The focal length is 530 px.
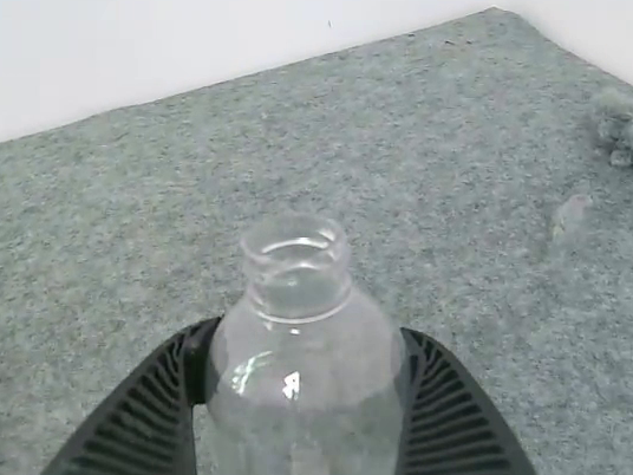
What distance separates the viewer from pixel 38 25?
0.357 m

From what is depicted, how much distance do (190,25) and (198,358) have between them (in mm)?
340

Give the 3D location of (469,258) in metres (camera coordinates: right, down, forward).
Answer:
(0.084, 0.011, 0.293)

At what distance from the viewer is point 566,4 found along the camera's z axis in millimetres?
447

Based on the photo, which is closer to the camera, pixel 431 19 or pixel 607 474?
pixel 607 474

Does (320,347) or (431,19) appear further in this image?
(431,19)

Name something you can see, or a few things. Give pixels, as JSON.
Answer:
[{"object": "clear plastic bottle", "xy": [299, 299]}]

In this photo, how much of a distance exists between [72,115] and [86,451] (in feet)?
1.219

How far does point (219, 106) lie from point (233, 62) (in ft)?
0.153

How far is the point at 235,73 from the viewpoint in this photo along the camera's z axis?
0.432 m

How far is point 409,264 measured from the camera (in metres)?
0.294

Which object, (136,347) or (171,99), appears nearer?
(136,347)

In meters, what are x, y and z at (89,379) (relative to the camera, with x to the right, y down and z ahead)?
(-0.112, 0.070, 0.264)

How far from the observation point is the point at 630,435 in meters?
0.222

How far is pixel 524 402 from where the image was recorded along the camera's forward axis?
9.27 inches

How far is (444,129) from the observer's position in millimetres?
372

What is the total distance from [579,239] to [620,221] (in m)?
0.030

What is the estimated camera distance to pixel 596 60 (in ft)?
1.435
